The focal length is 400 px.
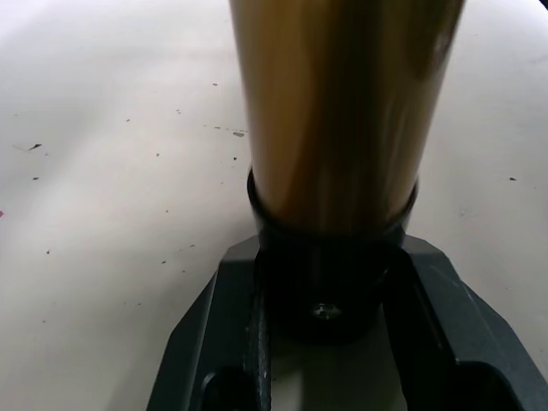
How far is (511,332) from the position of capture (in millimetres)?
60

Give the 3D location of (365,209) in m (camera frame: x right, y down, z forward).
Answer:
(0.014, 0.001, 0.061)

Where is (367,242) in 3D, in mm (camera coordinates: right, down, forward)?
(16, 6, 66)

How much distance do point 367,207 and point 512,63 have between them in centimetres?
16.8

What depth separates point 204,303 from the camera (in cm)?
6.8

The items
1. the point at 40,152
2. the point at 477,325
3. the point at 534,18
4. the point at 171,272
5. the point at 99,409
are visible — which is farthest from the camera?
the point at 534,18

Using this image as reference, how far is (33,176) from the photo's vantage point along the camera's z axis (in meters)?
0.134

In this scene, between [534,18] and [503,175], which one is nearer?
[503,175]

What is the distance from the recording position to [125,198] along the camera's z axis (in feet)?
0.405

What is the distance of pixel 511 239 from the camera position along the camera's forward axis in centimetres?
10.8

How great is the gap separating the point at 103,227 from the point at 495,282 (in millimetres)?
106

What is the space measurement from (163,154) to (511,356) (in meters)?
0.116

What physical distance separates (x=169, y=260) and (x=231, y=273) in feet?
0.128

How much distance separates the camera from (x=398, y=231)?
7.0 centimetres

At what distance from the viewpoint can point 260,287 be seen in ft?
0.236

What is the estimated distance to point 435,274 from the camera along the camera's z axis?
0.068 metres

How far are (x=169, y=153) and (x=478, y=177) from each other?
103mm

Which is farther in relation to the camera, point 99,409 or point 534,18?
point 534,18

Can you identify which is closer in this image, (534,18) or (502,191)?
(502,191)

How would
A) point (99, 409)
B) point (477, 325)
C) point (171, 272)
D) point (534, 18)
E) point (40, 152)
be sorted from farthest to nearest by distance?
point (534, 18) > point (40, 152) > point (171, 272) > point (99, 409) > point (477, 325)

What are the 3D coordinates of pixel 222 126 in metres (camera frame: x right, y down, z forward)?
(-0.019, -0.029, 0.148)

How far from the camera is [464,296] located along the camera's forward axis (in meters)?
0.064
